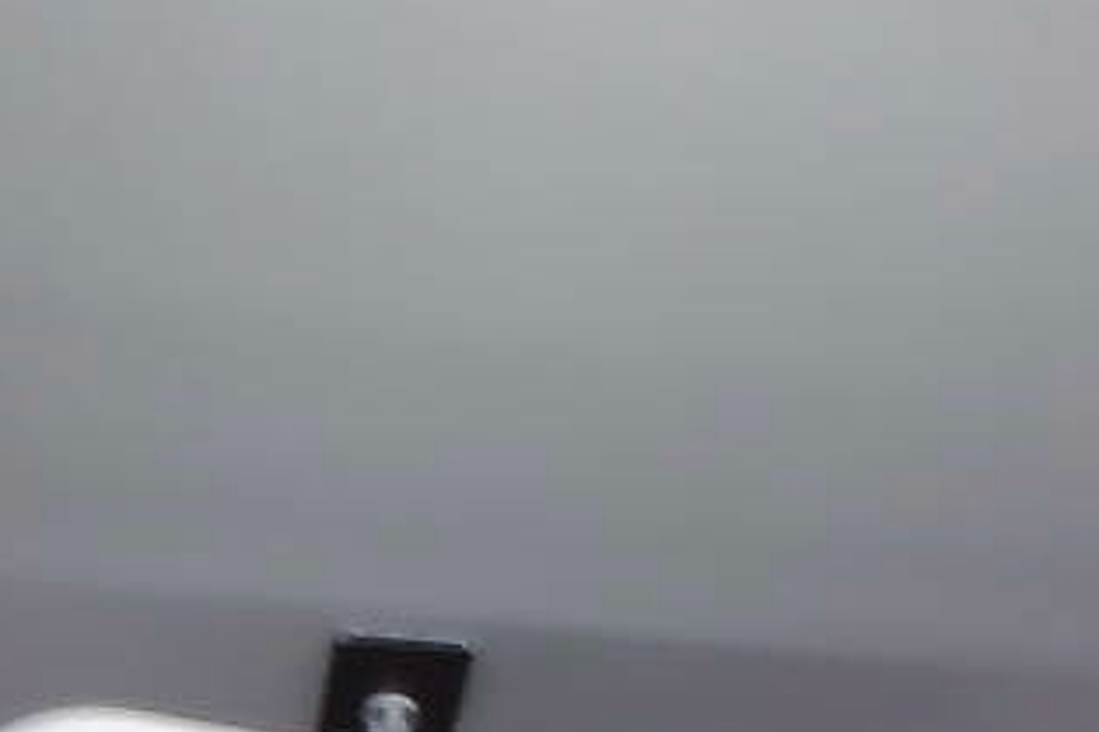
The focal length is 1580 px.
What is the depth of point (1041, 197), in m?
0.874
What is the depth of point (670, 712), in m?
1.033
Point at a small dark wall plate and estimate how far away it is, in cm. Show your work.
Pixel: (425, 670)
Opposite edges: (327, 684), (459, 700)
Size in the image = sqrt((459 - 327)**2 + (700 - 684)**2) = 133 px
Real size ~ 8.4 cm
Distance from the camera = focal length * real size / size in the image = 1580 * 8.4 / 133 = 99.8 cm
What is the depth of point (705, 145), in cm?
84.0
